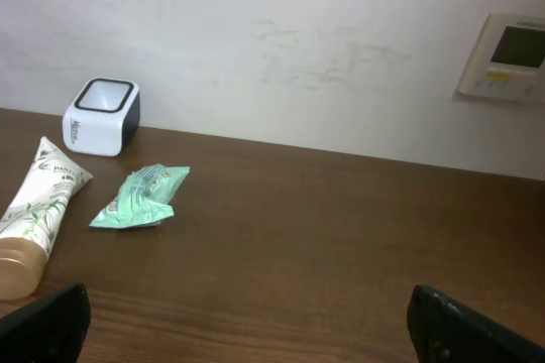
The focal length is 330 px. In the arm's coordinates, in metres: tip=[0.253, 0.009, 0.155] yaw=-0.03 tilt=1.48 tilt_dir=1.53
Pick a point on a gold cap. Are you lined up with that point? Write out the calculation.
Gold cap: pixel (6, 271)
Where the gripper would land if lowered straight down: below the image
Error right in the image ≈ -0.185 m
Error up in the image ≈ 0.128 m
Image right, in the arm's axes = (cos(yaw), sin(yaw)) = (cos(-0.03), sin(-0.03)) = (1.000, -0.030)
Image up, in the arm's axes = (-sin(yaw), cos(yaw)) = (0.030, 1.000)
Move = error right × image right + error up × image up = -0.185 × (1.000, -0.030) + 0.128 × (0.030, 1.000) = (-0.181, 0.134) m
New position = tip + move = (0.253, 0.009) + (-0.181, 0.134) = (0.072, 0.143) m
Length of the move = √((-0.181)² + 0.134²) = 0.225 m
Lined up (within 0.02 m)? 0.225 ≥ 0.02, so no
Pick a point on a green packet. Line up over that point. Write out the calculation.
Green packet: pixel (139, 208)
Where the gripper would land if lowered straight down: below the image
Error right in the image ≈ -0.104 m
Error up in the image ≈ 0.224 m
Image right, in the arm's axes = (cos(yaw), sin(yaw)) = (cos(-0.03), sin(-0.03)) = (1.000, -0.030)
Image up, in the arm's axes = (-sin(yaw), cos(yaw)) = (0.030, 1.000)
Move = error right × image right + error up × image up = -0.104 × (1.000, -0.030) + 0.224 × (0.030, 1.000) = (-0.097, 0.227) m
New position = tip + move = (0.253, 0.009) + (-0.097, 0.227) = (0.156, 0.236) m
Length of the move = √((-0.097)² + 0.227²) = 0.247 m
Lined up before moving (within 0.02 m)? 0.247 ≥ 0.02, so no
